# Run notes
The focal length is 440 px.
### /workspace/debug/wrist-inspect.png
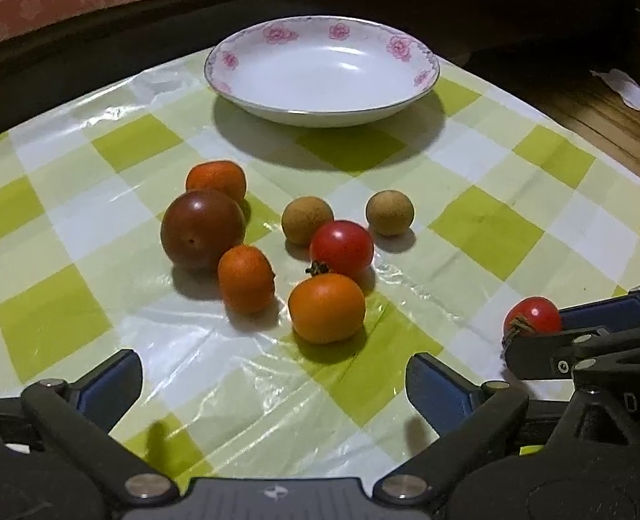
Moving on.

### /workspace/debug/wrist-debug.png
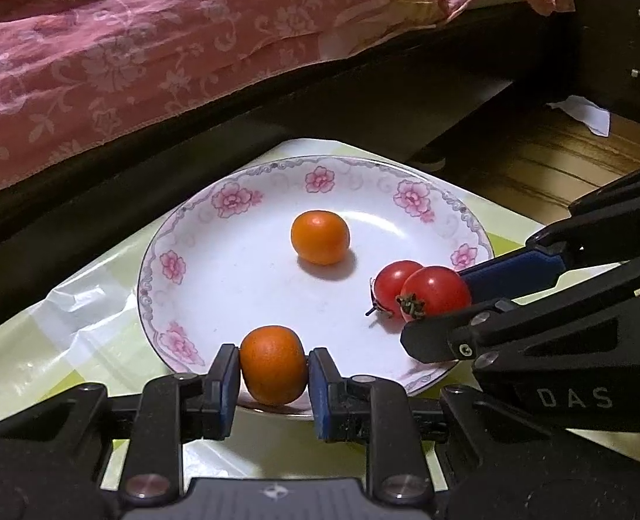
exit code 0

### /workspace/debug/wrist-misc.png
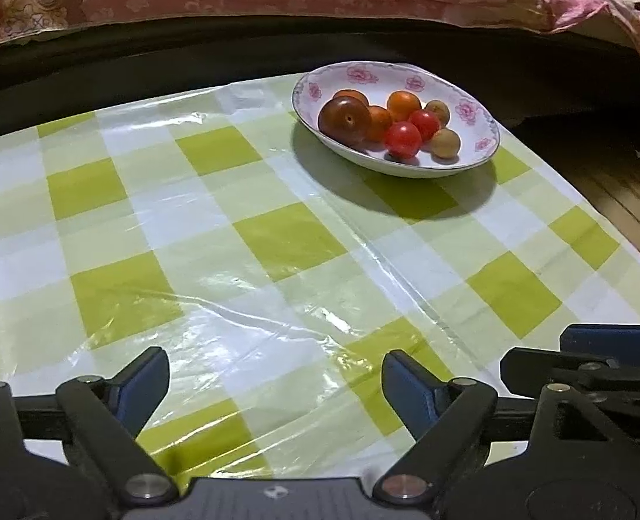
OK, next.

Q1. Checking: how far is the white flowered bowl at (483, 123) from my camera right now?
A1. 36.3 cm

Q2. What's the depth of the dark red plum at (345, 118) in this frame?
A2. 31.2 cm

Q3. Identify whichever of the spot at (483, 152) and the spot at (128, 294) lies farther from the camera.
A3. The spot at (483, 152)

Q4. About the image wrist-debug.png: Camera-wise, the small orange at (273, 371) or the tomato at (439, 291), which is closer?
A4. The small orange

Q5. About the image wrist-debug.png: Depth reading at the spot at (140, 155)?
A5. 26.9 cm

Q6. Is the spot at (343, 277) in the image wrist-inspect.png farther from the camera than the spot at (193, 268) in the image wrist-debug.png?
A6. No

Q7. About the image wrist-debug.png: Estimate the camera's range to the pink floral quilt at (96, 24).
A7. 22.4 cm

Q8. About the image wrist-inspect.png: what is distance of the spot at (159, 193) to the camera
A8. 25.5 cm

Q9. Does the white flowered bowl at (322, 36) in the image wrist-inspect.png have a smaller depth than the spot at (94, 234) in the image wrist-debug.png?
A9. No

